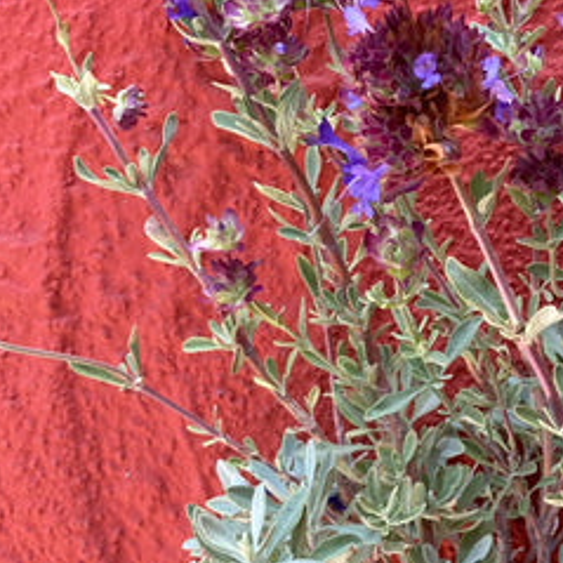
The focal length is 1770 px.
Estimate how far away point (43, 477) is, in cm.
80.3
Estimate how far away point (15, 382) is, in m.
0.803
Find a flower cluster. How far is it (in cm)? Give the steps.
Position in the image: (418, 93)
Endpoints: (406, 191), (425, 10)
Apparent size = √((425 − 406)² + (191 − 10)²) = 182 px
True size ≈ 4.6 cm
Distance = focal length × true size / apparent size = 1770 × 4.6 / 182 = 44.7 cm
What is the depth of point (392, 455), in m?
0.591
